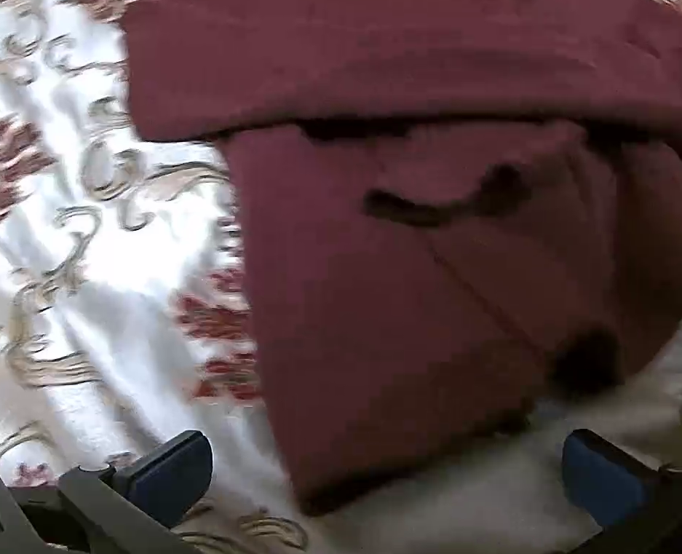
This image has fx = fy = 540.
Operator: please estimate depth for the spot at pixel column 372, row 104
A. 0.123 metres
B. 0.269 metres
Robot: B
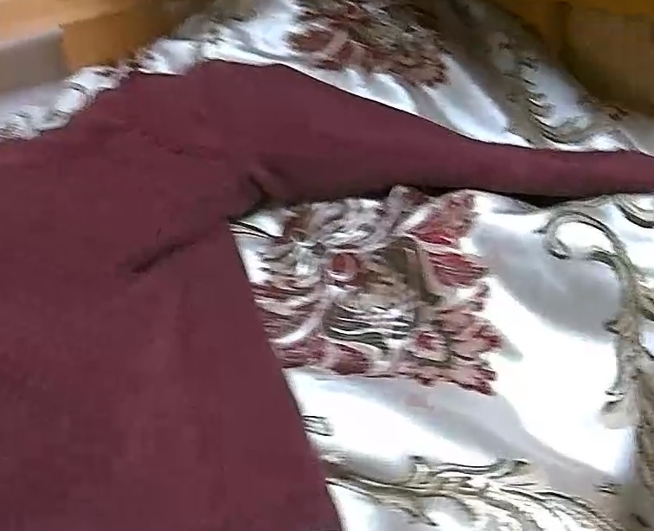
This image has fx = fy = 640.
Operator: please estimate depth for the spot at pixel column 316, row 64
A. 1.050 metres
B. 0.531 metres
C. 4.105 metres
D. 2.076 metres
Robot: B
